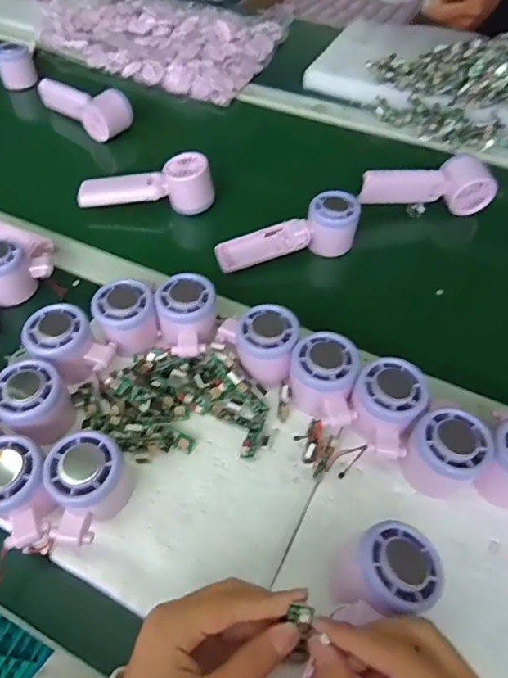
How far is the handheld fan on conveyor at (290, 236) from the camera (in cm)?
57.9
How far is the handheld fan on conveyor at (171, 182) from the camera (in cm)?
62.3
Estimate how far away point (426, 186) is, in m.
0.59
